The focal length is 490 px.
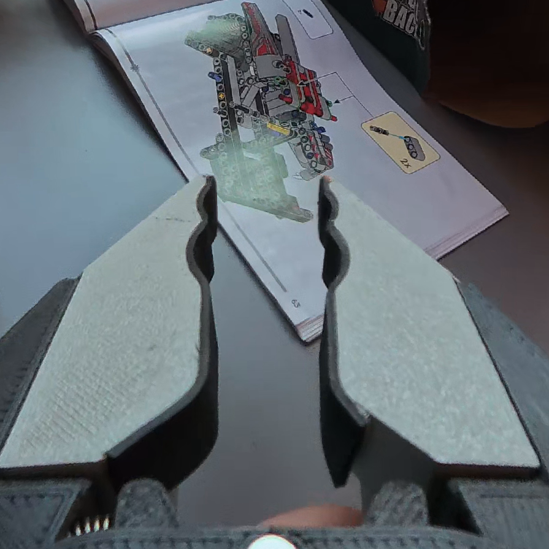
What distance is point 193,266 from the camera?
10.0 centimetres

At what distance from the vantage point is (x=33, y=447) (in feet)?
0.221

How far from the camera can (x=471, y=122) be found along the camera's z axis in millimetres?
265

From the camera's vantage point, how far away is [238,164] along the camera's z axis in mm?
222

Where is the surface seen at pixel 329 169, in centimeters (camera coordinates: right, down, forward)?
(2.6, -5.3, 23.1)

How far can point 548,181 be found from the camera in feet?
0.829

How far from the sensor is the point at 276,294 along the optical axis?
0.638ft

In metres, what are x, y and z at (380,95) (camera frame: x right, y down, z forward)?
(0.059, -0.101, 0.262)

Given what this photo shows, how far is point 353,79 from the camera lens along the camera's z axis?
0.262 metres

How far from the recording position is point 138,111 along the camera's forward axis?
0.228m

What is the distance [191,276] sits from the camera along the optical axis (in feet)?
0.312

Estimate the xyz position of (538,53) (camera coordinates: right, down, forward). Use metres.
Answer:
(0.158, -0.135, 0.283)
